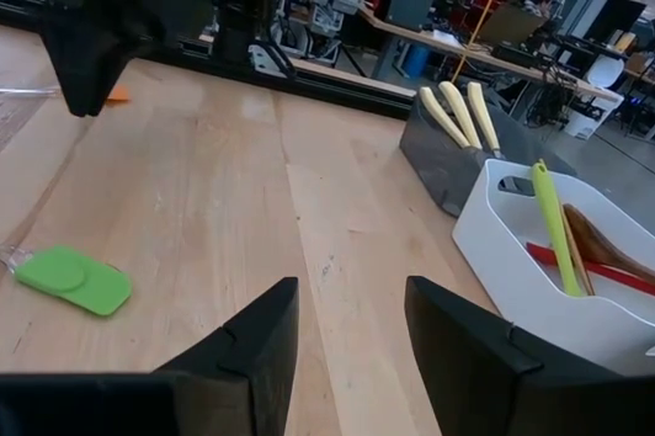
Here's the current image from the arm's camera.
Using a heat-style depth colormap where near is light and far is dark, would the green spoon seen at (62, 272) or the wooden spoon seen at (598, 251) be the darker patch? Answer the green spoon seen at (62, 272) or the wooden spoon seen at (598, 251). the wooden spoon
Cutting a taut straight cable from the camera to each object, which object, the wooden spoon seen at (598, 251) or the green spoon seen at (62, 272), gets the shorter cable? the green spoon
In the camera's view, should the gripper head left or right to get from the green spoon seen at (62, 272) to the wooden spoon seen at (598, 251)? right
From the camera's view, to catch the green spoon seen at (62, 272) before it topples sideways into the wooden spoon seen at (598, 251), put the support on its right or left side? right
